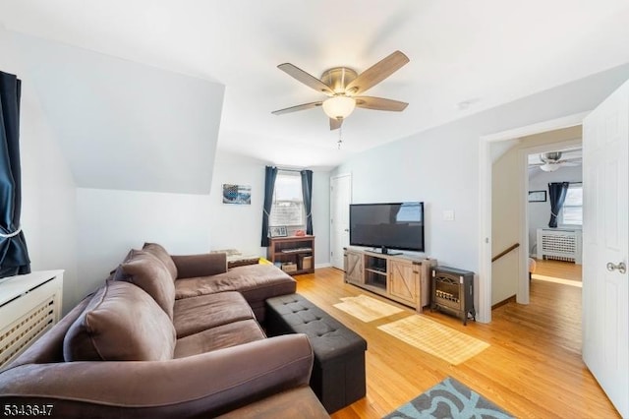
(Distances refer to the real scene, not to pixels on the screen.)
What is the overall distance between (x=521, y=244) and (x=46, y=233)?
5447mm

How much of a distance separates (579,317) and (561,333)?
70cm

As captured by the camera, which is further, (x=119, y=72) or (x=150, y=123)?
(x=150, y=123)

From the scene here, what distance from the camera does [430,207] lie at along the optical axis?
11.0 feet

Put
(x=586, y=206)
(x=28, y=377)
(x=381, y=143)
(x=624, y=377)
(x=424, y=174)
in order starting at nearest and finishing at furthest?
1. (x=28, y=377)
2. (x=624, y=377)
3. (x=586, y=206)
4. (x=424, y=174)
5. (x=381, y=143)

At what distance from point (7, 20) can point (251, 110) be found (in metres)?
1.77

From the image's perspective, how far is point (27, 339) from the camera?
57.6 inches

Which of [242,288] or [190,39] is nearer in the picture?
[190,39]

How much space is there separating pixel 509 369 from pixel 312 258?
3.56m

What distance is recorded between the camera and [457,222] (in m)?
3.03

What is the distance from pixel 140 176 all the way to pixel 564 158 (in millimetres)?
8051

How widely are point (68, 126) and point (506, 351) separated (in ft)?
14.9

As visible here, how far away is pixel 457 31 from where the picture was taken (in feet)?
5.10

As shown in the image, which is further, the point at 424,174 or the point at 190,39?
the point at 424,174

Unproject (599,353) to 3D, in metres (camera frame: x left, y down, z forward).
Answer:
(-2.09, 1.06, 1.75)

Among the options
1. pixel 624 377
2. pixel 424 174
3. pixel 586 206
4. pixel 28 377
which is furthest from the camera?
pixel 424 174

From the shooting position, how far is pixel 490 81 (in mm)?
2154

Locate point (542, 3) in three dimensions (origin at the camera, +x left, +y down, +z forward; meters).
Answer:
(-1.28, -1.16, 1.34)

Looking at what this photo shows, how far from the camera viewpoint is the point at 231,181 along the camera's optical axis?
4.57 metres

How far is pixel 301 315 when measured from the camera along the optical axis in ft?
6.69

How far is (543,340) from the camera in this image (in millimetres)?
2350

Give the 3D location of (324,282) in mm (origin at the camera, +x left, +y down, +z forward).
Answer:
(-190, 1349, 4398)

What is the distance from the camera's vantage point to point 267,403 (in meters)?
0.94
